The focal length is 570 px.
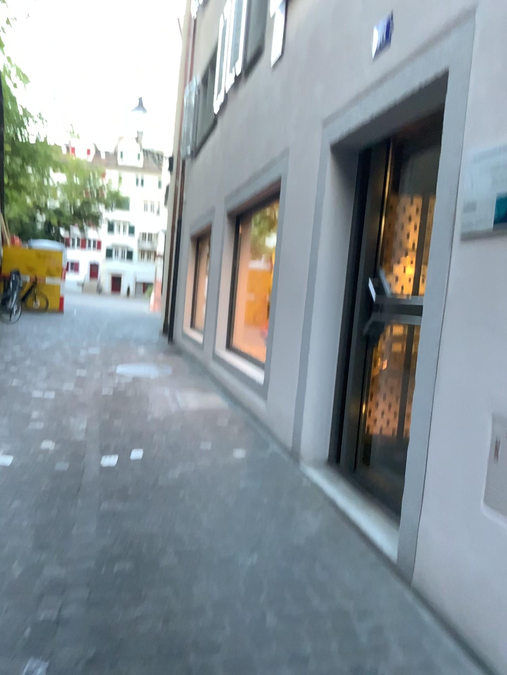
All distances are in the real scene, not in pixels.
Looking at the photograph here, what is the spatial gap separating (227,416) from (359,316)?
1.91 m

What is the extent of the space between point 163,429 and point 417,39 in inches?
124

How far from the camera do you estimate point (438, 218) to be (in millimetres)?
2162

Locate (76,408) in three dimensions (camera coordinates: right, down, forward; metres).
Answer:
(-1.51, 0.68, 4.86)

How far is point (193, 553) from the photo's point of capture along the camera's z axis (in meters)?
2.50

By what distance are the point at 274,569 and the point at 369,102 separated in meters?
2.37

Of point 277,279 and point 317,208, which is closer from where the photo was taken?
point 317,208

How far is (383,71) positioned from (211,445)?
265cm

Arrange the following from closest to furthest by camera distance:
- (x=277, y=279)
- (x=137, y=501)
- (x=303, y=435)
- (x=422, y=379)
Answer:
(x=422, y=379), (x=137, y=501), (x=303, y=435), (x=277, y=279)

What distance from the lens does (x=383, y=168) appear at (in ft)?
11.2

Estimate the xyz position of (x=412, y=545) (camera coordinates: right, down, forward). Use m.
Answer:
(0.64, 0.87, 2.28)

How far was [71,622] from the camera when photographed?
78.7 inches

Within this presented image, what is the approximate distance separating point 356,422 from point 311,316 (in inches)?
29.8

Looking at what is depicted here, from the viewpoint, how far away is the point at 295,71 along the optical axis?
4.33 metres

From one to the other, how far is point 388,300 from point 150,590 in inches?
83.6

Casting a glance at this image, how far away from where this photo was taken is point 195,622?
202 cm

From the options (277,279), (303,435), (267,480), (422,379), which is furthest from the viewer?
(277,279)

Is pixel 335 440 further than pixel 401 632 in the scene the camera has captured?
Yes

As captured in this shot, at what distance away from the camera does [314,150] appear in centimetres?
379

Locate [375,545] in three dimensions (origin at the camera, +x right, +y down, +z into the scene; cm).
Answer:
(56, 99, 261)

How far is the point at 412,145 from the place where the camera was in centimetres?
338

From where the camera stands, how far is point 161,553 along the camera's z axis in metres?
2.49

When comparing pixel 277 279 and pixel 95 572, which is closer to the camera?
pixel 95 572
